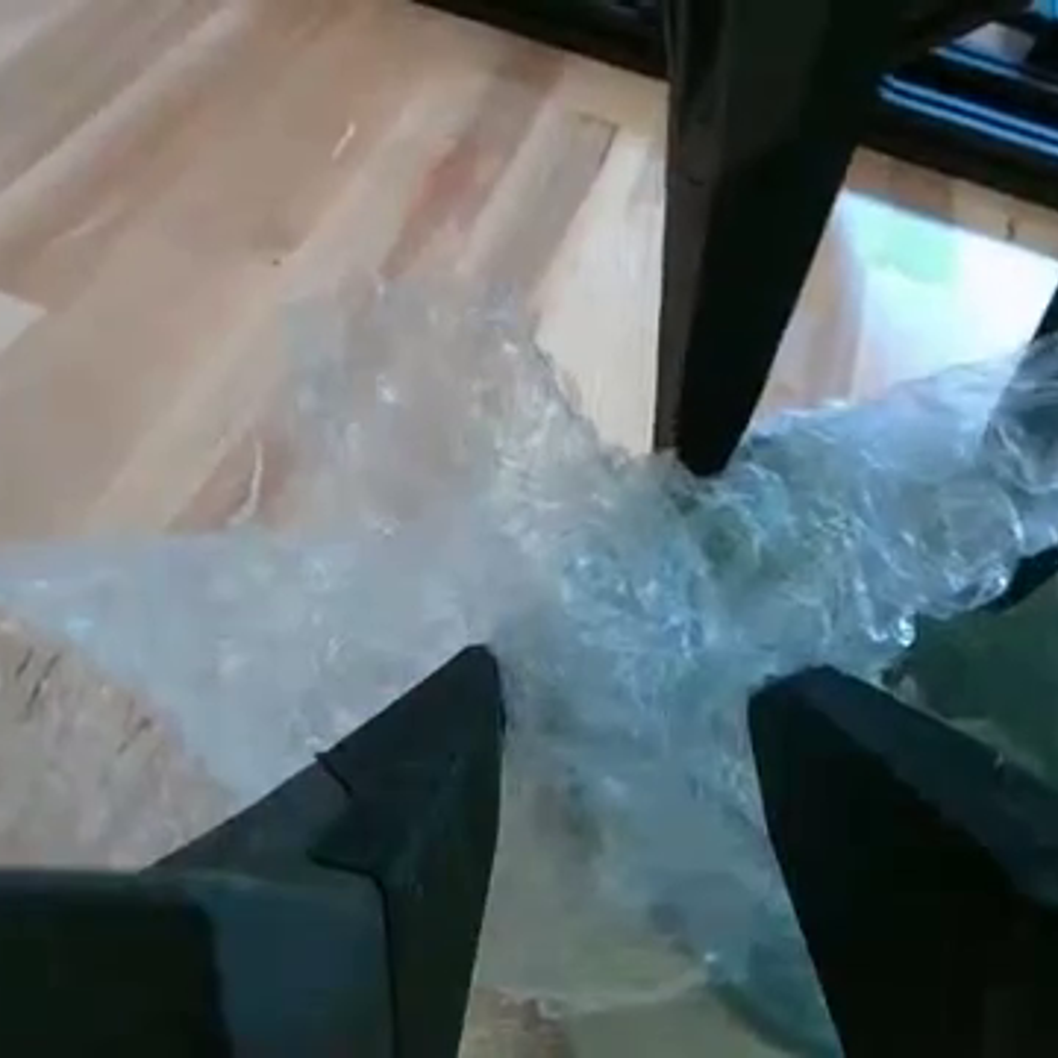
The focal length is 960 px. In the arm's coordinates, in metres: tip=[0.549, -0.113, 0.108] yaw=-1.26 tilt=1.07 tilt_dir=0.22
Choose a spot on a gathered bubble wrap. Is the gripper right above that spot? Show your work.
Gathered bubble wrap: pixel (624, 662)
Where the gripper would land: (597, 740)
Error right in the image ~ 0.003 m
Error up in the image ~ 0.010 m
Image right, in the arm's axes = (cos(yaw), sin(yaw)) = (cos(-1.26), sin(-1.26)) = (0.306, -0.952)
Image up, in the arm's axes = (-sin(yaw), cos(yaw)) = (0.952, 0.306)
Move = error right * image right + error up * image up = 0.003 * (0.306, -0.952) + 0.010 * (0.952, 0.306) = (0.010, 0.000) m
Target = tip + move = (0.549, -0.113) + (0.010, 0.000) = (0.559, -0.113) m
Distance to move = sqrt(0.010**2 + 0.000**2) = 0.010 m
Lined up (within 0.02 m)? 0.010 < 0.02, so yes
